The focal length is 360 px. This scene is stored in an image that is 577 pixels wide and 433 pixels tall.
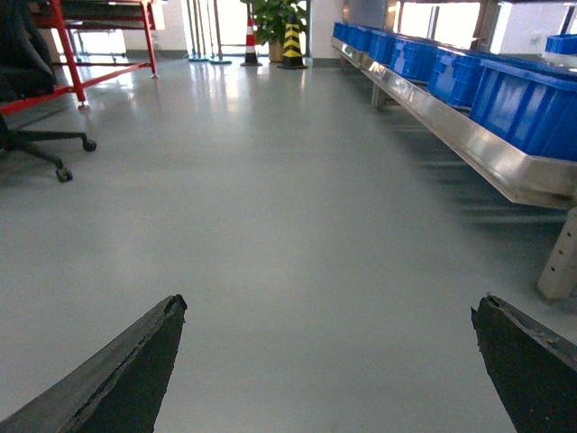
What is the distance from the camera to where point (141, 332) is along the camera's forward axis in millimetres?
83

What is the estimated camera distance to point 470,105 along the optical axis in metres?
1.213

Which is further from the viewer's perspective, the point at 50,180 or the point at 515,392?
the point at 50,180

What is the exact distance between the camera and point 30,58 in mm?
1419

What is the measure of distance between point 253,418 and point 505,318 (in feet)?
2.192

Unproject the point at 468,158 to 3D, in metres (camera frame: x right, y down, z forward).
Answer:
(0.496, -0.189, 1.022)

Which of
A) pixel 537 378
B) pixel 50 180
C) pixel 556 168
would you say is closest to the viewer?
pixel 537 378

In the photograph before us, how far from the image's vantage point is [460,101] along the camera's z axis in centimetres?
121.1

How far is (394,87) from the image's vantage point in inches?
66.67

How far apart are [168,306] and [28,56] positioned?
179.6 centimetres

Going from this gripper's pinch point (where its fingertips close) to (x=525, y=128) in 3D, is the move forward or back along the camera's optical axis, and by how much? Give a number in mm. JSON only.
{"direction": "forward", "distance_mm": 732}

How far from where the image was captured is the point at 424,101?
1.344 meters

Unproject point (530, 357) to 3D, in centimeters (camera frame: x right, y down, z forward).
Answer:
(5.1, 2.9, 7.7)

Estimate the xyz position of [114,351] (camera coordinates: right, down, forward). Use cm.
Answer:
(-3.9, 2.7, 7.8)

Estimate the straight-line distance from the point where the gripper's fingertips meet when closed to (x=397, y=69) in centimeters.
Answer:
184.9

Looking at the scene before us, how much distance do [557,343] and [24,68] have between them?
188.6 cm

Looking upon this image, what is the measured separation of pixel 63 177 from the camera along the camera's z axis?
1527 mm

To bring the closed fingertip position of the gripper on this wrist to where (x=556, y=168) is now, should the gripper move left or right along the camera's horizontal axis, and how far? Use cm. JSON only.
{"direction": "right", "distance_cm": 55.5}

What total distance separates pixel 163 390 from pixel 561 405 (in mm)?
88

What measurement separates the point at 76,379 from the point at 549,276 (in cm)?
107.2

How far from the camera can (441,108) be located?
120.3 cm

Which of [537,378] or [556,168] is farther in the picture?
[556,168]

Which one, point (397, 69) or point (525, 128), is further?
point (397, 69)

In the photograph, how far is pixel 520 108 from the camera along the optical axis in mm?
855

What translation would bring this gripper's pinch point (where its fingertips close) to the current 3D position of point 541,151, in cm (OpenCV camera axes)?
(54.5, -18.8, 70.0)

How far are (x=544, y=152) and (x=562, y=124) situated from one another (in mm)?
65

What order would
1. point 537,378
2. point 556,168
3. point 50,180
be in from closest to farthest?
point 537,378 → point 556,168 → point 50,180
